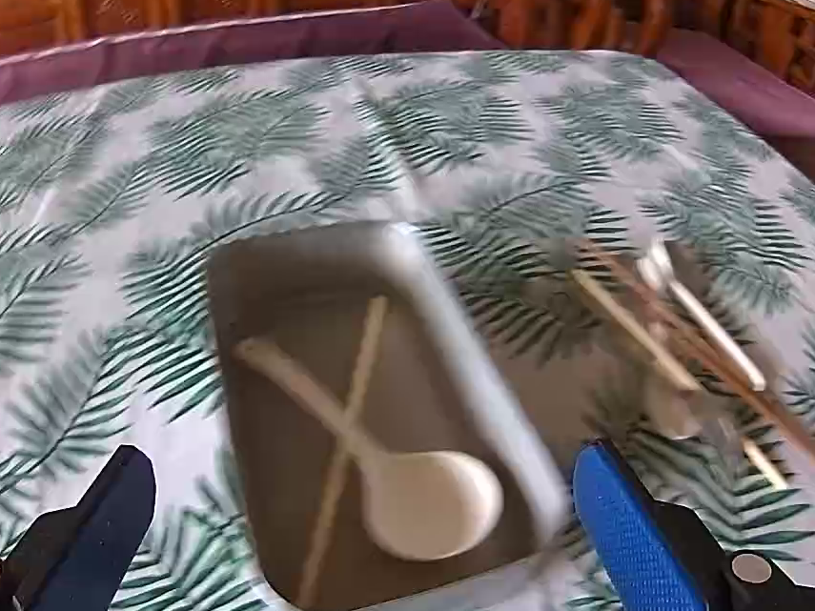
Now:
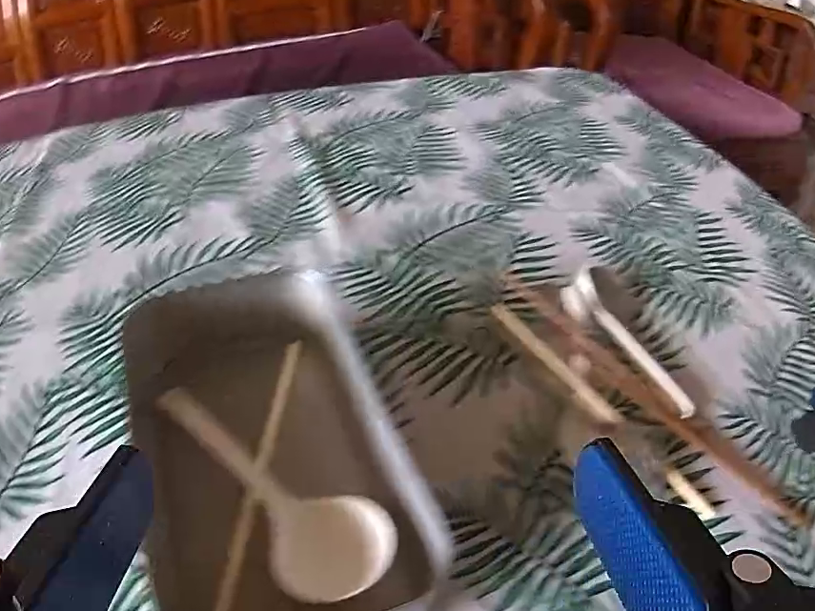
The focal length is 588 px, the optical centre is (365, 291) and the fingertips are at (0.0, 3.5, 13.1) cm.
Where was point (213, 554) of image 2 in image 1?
[304, 506]
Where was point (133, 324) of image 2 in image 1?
[211, 269]
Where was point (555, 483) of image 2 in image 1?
[640, 448]
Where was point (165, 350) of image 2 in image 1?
[241, 299]
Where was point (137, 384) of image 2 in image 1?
[216, 331]
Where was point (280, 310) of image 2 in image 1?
[364, 262]
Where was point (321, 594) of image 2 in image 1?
[420, 551]
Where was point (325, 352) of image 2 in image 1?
[411, 307]
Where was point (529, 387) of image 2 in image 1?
[612, 353]
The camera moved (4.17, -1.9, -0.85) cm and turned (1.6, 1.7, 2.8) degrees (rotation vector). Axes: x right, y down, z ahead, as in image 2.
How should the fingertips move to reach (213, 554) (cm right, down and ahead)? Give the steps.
Same point in image 1: (304, 506)
Lens distortion: too large to triangulate
Depth ≈ 26.5 cm
Right of the camera ≈ -7.6 cm
Down from the camera ≈ 13.1 cm
Offset = (right, down, depth) − fingertips = (-7.6, 13.1, 26.5) − (0.0, 3.5, 13.1) = (-7.6, 9.6, 13.4) cm
Between the fingers? no
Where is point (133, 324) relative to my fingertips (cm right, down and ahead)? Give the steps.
Same point in image 1: (211, 269)
Lens distortion: too large to triangulate
Depth ≈ 31.5 cm
Right of the camera ≈ -13.2 cm
Down from the camera ≈ 1.9 cm
Offset = (right, down, depth) − fingertips = (-13.2, 1.9, 31.5) − (0.0, 3.5, 13.1) = (-13.2, -1.6, 18.4) cm
Between the fingers? no
